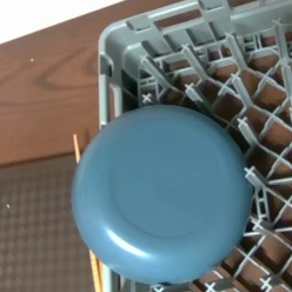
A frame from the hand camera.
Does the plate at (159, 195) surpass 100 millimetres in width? Yep.
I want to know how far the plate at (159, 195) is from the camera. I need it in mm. 379 millimetres.
